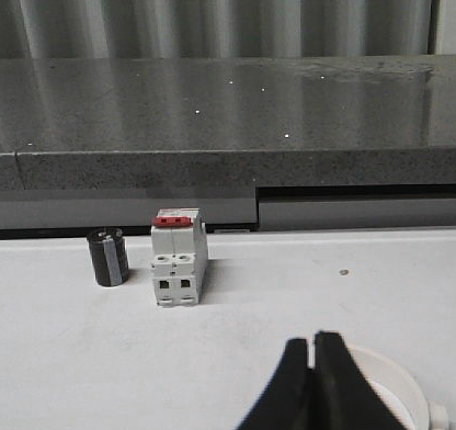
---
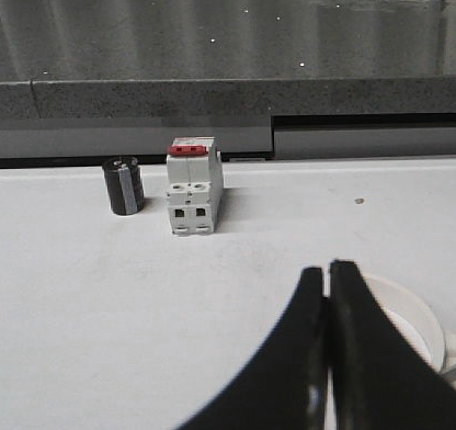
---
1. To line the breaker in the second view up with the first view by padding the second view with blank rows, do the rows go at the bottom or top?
top
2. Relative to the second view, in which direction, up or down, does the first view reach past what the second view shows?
up
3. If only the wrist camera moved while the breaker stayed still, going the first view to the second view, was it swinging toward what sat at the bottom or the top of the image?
the bottom
